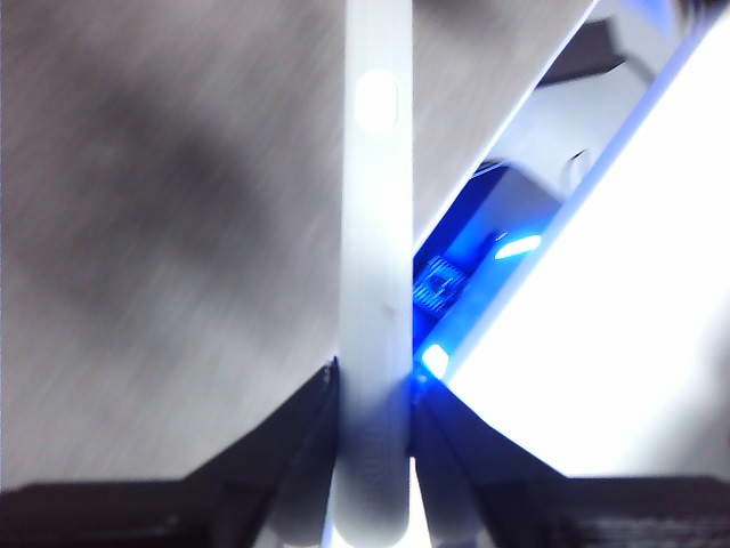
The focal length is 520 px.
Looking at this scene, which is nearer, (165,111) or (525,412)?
(165,111)

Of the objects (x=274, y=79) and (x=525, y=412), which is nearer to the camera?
(x=274, y=79)

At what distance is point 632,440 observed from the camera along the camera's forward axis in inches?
10.05

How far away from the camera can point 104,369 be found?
21.8cm

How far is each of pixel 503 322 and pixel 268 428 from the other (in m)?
0.168

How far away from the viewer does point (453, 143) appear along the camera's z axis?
0.764 feet

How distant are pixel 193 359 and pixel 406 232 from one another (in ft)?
0.473

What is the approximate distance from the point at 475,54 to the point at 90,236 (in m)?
0.183

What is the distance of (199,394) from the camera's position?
223mm

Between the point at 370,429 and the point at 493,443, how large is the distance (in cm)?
3.2

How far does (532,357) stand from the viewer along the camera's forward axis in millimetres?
245

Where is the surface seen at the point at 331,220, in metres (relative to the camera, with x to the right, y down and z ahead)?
(-0.019, -0.024, 0.228)

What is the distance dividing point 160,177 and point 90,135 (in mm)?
32

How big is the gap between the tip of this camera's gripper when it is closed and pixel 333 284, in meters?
0.100

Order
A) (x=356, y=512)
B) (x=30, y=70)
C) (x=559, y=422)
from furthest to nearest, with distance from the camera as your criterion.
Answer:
(x=559, y=422)
(x=30, y=70)
(x=356, y=512)

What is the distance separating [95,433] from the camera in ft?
0.718

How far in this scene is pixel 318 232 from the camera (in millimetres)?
227

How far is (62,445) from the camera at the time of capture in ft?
0.714

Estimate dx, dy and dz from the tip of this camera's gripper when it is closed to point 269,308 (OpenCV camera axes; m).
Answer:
(-0.045, -0.012, 0.093)

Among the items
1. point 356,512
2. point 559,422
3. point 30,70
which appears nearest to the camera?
point 356,512

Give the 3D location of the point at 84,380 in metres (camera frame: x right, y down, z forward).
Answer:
(-0.121, 0.044, 0.218)

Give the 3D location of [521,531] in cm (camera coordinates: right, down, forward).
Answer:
(1.7, 2.9, 6.0)

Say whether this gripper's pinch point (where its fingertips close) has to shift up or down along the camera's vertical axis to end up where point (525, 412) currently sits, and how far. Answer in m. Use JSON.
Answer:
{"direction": "down", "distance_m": 0.039}

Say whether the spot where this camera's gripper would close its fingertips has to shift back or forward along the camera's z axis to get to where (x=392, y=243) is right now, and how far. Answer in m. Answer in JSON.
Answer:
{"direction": "back", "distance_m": 0.018}

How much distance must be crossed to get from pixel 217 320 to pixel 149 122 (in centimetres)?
8.7

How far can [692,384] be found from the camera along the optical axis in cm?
25.8
